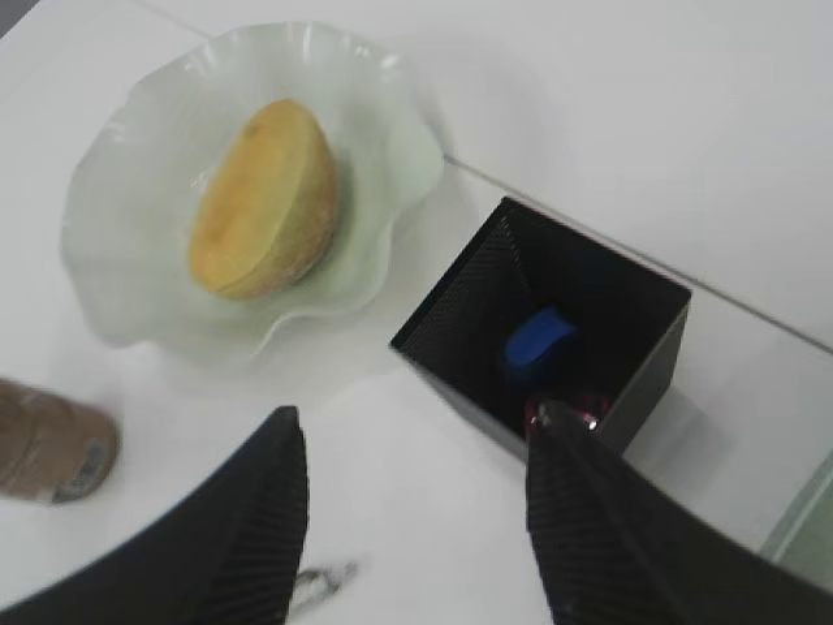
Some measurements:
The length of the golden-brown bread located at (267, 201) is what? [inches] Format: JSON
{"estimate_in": 4}
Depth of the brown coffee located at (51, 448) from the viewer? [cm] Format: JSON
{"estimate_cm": 31}
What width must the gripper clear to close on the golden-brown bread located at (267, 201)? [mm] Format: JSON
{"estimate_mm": 70}
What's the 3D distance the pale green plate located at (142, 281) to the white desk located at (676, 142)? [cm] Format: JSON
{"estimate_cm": 31}
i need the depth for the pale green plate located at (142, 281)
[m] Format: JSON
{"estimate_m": 0.37}
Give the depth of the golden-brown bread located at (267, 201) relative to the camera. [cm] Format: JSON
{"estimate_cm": 33}
